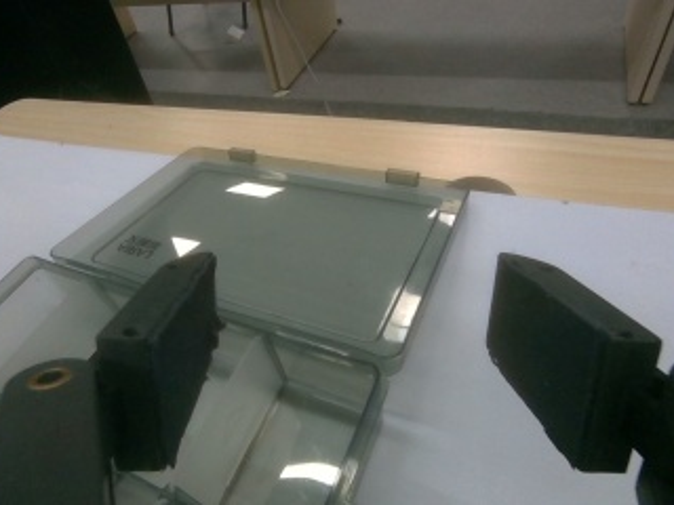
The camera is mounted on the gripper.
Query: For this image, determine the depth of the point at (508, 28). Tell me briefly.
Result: Approximately 1.858 metres.
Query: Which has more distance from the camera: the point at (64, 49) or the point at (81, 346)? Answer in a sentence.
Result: The point at (64, 49) lies farther out.
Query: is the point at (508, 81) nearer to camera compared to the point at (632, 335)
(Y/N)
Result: N
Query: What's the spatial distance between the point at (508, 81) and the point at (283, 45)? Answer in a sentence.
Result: They're about 0.811 metres apart.
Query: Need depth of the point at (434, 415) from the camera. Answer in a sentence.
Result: The depth is 0.194 metres.
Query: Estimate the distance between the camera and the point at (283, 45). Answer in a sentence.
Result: The depth is 1.682 metres.
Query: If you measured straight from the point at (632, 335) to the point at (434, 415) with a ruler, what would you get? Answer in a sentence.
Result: It comes to 0.137 metres.
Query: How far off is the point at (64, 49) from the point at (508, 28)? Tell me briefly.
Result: Somewhere around 1.610 metres.
